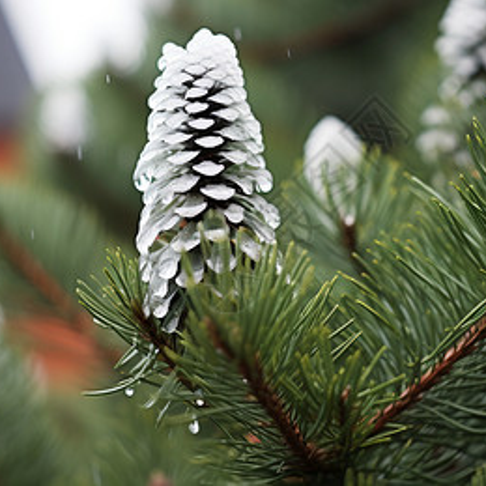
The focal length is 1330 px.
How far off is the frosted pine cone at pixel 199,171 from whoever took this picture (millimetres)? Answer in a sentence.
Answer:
Looking through the camera, the frosted pine cone at pixel 199,171 is about 460 millimeters away.
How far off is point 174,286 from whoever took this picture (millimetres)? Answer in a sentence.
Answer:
Looking through the camera, point 174,286 is about 462 millimeters away.
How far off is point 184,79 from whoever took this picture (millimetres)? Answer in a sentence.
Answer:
Looking through the camera, point 184,79 is about 469 millimeters away.
